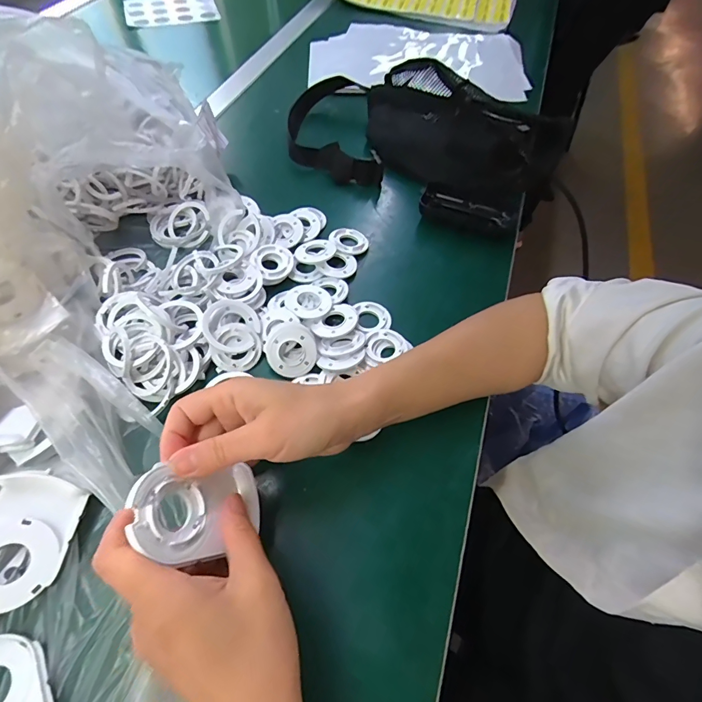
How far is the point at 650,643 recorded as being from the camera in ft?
0.724

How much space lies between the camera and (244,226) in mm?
439

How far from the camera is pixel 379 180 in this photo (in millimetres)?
515

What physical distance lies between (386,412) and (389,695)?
0.173 metres

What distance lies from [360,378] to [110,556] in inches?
6.75

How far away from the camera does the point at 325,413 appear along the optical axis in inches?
9.74

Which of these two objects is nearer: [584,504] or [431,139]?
[584,504]

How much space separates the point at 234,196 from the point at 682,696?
499mm

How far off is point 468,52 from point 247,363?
2.458 ft

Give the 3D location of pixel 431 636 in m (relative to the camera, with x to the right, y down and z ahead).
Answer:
(0.052, 0.186, 0.260)

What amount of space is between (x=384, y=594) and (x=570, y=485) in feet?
0.612

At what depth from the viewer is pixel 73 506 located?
0.280 meters

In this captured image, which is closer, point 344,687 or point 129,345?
point 344,687

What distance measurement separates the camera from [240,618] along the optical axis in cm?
20.1

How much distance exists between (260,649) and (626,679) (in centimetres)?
20.4

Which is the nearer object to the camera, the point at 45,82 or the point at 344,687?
the point at 344,687

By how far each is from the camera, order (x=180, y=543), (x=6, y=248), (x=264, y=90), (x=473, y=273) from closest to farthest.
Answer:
(x=180, y=543)
(x=6, y=248)
(x=473, y=273)
(x=264, y=90)

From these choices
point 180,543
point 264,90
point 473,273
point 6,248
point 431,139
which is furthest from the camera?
point 264,90

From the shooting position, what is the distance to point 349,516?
0.294 metres

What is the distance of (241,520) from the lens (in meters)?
0.243

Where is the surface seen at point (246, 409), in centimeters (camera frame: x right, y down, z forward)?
(-6.6, 3.7, 25.3)

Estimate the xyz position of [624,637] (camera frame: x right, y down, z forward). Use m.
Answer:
(0.160, 0.167, 0.234)

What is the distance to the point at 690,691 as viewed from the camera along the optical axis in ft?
0.646
